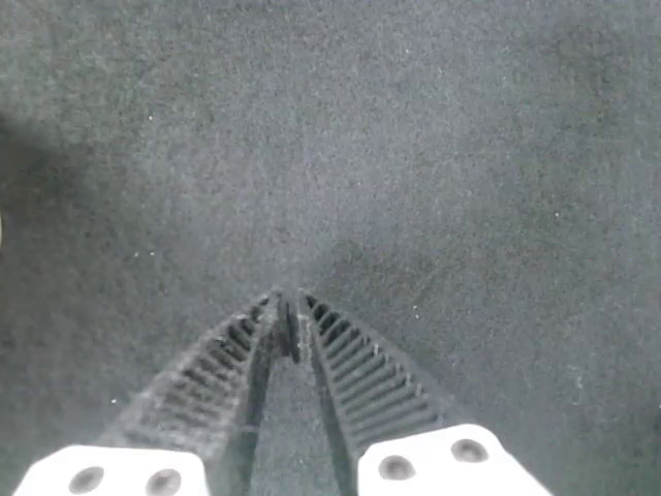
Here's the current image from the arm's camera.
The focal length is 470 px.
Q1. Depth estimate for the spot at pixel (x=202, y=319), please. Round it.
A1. I'd estimate 14 cm.

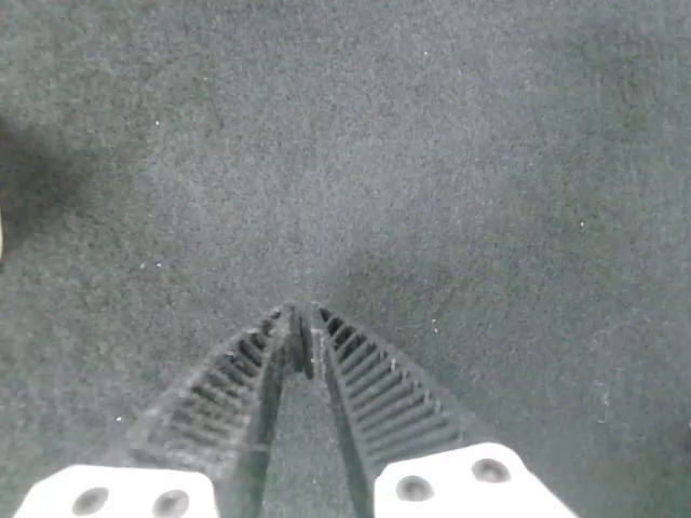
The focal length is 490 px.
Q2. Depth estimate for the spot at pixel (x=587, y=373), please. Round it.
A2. I'd estimate 15 cm.

